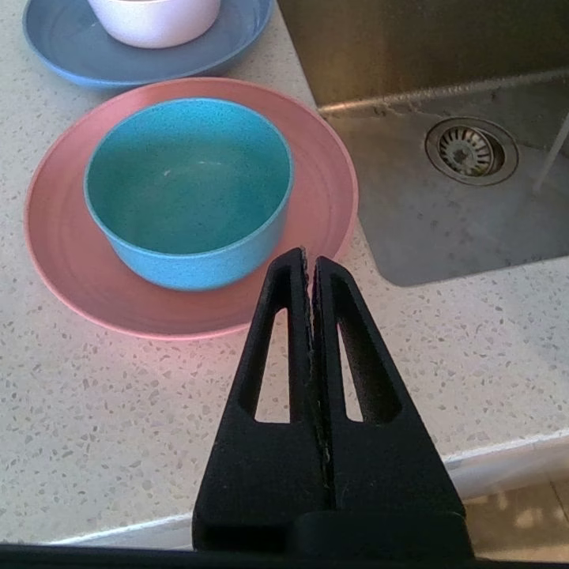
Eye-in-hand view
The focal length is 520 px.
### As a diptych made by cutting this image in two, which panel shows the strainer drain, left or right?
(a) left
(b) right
(b) right

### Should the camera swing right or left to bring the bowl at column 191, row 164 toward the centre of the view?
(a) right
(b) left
(b) left

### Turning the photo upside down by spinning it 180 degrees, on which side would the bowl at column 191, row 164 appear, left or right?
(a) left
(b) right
(b) right

